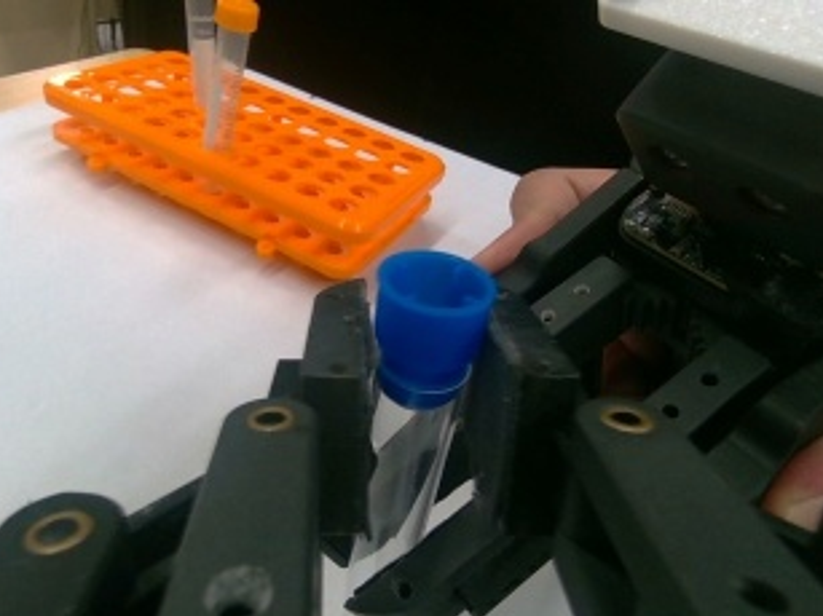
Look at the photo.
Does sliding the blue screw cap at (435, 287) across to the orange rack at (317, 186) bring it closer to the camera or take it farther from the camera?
Farther.
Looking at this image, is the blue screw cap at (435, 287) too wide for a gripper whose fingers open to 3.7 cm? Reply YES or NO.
NO.
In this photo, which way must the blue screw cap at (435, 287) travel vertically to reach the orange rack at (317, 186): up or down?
Up.
